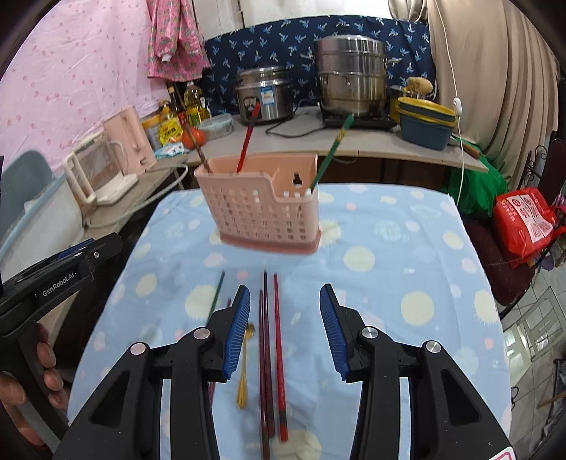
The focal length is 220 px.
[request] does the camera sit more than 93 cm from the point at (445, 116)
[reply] no
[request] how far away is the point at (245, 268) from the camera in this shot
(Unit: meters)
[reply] roughly 0.355 m
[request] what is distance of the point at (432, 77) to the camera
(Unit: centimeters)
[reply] roughly 64.5 cm
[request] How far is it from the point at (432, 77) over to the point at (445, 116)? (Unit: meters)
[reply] roughly 0.468 m
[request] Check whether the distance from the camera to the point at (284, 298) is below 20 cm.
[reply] no
